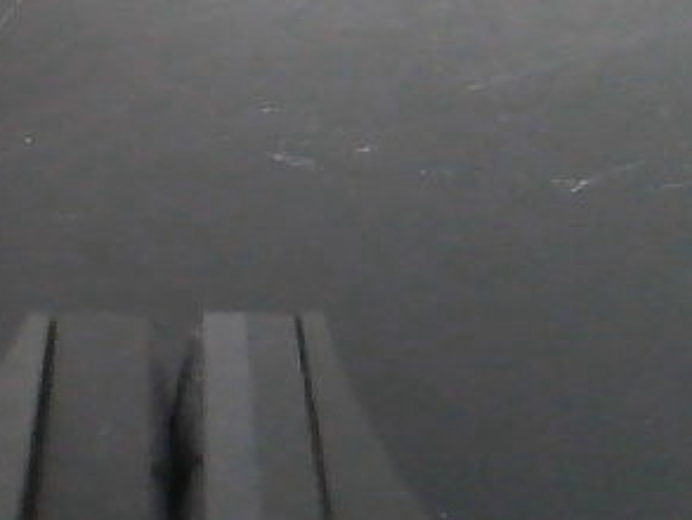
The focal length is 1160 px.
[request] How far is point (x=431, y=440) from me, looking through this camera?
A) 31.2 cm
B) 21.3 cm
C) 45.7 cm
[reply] A
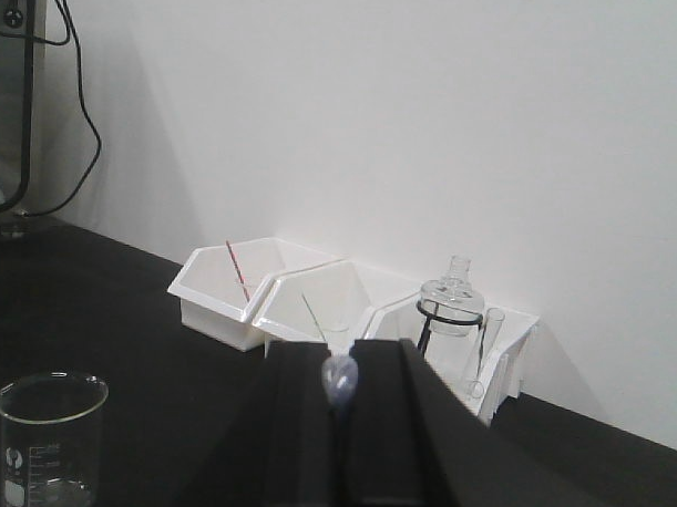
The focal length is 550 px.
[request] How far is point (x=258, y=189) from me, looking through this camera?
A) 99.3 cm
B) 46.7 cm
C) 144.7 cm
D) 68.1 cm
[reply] A
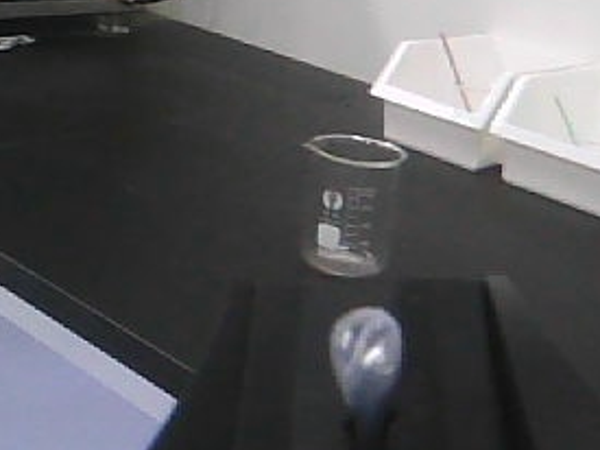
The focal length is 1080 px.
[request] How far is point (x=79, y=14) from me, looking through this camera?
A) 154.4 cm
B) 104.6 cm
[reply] A
